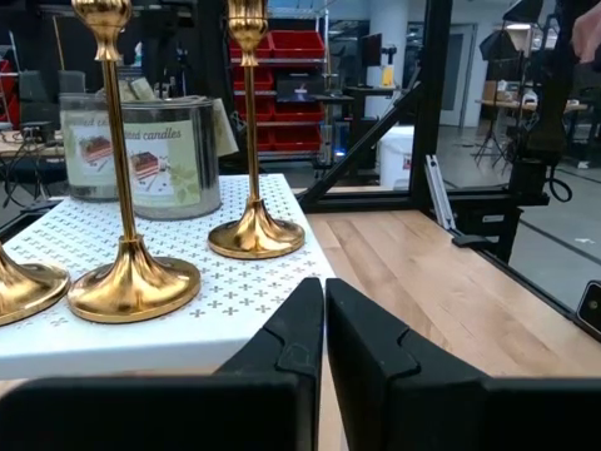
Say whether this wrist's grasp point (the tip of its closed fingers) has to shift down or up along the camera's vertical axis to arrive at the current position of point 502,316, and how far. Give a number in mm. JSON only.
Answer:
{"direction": "down", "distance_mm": 80}

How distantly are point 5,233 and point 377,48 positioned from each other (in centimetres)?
348.0

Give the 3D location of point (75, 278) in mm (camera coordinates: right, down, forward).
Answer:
(-130, 31, 228)

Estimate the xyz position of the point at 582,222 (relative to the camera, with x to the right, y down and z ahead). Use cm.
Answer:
(217.9, -2.3, 317.6)

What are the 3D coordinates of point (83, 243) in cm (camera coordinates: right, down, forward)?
(-15.2, 1.3, 27.8)

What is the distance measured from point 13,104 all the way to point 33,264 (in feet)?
13.470

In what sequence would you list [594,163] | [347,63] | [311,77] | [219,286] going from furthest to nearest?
[594,163]
[347,63]
[311,77]
[219,286]

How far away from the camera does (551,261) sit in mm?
2503

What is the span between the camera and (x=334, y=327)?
89 millimetres

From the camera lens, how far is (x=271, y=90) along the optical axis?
3.632 meters

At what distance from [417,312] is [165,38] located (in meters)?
0.382

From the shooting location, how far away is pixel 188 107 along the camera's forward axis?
30.6cm

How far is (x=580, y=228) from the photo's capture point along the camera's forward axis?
3027 mm

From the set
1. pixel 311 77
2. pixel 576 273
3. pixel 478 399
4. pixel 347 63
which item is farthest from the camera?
pixel 347 63

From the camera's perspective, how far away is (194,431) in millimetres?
35

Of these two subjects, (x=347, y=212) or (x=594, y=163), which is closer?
(x=347, y=212)

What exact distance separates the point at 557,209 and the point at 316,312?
398.8 centimetres

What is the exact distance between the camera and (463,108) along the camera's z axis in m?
4.838

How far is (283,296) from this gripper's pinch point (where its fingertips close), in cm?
10.7

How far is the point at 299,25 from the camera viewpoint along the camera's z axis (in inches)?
161.14

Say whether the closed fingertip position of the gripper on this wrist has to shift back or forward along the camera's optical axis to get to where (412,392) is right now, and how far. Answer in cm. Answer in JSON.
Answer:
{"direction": "back", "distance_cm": 5.7}

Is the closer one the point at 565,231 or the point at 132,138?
the point at 132,138

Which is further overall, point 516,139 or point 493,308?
point 516,139

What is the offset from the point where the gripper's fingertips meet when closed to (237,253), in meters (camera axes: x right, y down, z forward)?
(-0.047, -0.002, 0.146)

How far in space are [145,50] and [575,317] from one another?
0.510 metres

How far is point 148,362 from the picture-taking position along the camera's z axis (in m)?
0.173

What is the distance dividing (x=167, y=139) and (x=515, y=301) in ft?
1.393
